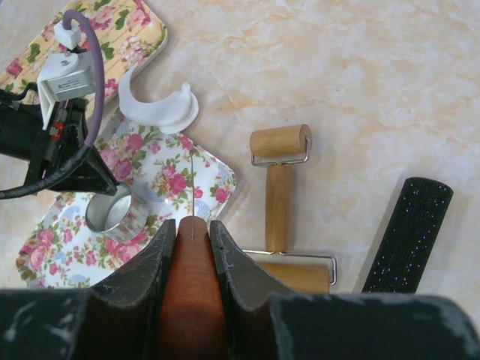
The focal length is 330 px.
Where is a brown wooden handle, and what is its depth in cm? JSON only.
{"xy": [277, 176], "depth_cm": 33.9}
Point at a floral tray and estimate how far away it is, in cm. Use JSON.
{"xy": [67, 258], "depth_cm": 44.8}
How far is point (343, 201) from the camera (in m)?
0.339
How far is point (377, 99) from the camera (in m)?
0.348
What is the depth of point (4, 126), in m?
0.307
